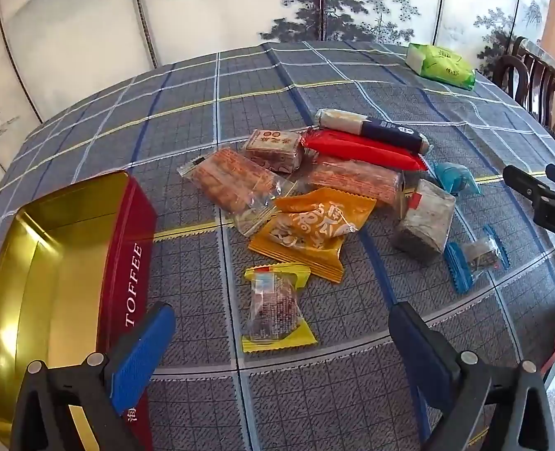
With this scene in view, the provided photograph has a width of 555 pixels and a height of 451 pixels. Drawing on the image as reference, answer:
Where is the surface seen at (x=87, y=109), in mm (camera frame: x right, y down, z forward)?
(-598, -366, 573)

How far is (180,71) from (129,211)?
2.057 ft

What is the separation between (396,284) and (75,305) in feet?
0.87

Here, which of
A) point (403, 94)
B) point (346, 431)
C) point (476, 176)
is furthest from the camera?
point (403, 94)

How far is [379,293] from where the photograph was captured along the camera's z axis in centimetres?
15.5

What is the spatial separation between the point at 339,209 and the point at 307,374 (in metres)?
0.12

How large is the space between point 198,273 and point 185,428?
111 millimetres

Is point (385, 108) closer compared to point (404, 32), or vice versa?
point (385, 108)

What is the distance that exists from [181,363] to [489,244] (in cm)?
25.8

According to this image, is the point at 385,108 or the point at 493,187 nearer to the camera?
the point at 493,187

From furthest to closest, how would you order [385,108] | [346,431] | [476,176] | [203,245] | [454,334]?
[385,108]
[476,176]
[203,245]
[454,334]
[346,431]

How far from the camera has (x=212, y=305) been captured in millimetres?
162

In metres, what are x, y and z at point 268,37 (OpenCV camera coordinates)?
(-0.030, -0.572, 0.620)

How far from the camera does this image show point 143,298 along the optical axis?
167 mm

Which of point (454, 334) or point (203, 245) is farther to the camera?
point (203, 245)

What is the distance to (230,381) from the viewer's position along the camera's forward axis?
4.96 inches

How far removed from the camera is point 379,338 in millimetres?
134

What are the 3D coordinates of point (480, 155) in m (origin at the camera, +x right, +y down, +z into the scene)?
(0.279, -0.099, 0.259)

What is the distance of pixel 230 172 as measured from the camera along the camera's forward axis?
228mm

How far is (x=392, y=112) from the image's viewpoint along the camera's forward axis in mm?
349

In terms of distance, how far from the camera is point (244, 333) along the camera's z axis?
0.15 m

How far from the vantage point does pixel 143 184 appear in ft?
0.90

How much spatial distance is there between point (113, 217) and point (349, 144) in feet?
0.86
